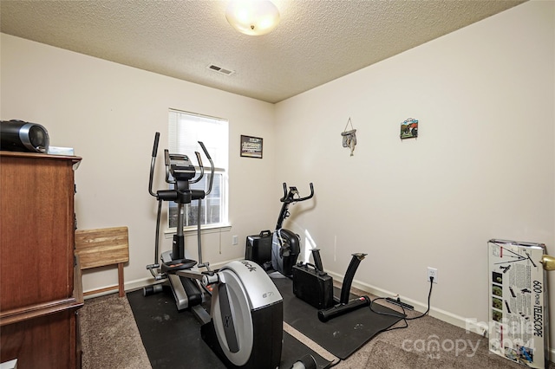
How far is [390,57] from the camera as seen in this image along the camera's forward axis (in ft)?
8.71

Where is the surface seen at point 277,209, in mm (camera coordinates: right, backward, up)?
(-7, -4129, -395)

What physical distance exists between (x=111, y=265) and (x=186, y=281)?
2.75ft

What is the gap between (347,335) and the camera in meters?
2.04

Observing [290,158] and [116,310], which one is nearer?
[116,310]

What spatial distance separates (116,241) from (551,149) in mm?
3826

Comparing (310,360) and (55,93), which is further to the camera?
(55,93)

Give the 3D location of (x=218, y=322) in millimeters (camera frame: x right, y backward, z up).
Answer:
(-401, -1771, -947)

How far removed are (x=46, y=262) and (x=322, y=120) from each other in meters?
3.03

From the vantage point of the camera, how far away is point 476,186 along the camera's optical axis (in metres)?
2.10

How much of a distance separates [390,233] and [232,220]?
2.10m

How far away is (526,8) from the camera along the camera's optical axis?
1.85 meters

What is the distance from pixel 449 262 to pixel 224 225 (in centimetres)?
266

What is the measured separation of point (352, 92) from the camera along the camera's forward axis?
9.93 ft

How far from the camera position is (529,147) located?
1.86 meters

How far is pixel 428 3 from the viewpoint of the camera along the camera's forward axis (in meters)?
1.86

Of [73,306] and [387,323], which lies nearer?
[73,306]

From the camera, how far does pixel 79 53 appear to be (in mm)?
2607

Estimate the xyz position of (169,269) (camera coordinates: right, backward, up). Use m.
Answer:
(-1.05, -2.52, -0.83)

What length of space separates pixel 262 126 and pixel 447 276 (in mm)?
3021

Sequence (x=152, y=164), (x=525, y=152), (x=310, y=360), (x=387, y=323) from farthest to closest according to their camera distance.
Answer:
(x=152, y=164) > (x=387, y=323) > (x=525, y=152) > (x=310, y=360)

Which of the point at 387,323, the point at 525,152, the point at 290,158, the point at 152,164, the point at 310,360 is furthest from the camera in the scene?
the point at 290,158

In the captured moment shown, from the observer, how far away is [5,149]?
1.10 meters
